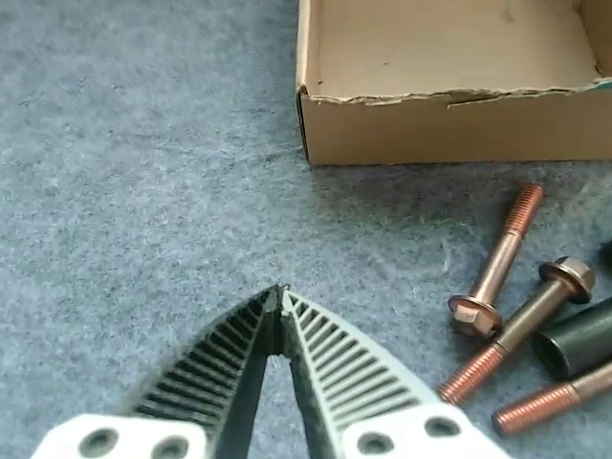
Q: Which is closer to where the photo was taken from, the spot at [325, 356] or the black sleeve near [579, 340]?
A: the spot at [325, 356]
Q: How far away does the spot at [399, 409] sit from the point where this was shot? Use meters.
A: ~0.082m
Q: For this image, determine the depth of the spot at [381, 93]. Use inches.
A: ~8.6in
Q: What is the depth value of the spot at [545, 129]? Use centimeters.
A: ~17.2cm
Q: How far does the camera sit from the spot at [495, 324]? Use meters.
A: ~0.158m
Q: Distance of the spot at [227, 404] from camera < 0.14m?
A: yes
